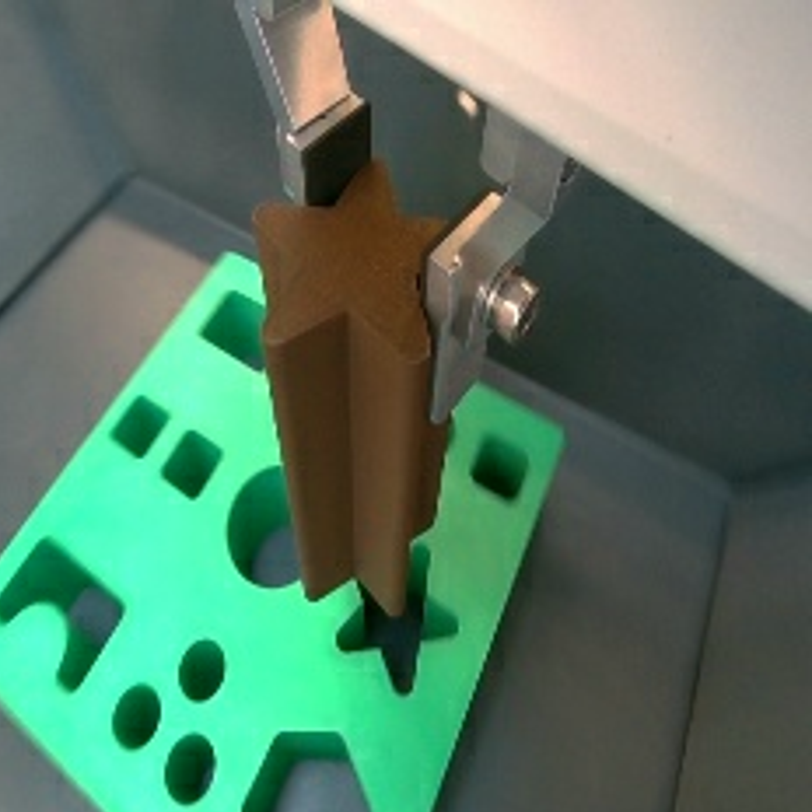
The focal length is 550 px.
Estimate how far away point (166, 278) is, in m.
0.425
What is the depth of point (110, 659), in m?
0.252
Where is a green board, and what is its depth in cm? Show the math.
Location: (190, 687)
Edge pixels: (52, 489), (463, 709)
Size in the image = √((463 - 52)² + (709 - 489)²) = 466 px
True size ≈ 22.6 cm
Depth = focal length · true size / size in the image = 550 · 22.6 / 466 = 26.7 cm
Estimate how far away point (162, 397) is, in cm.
31.6
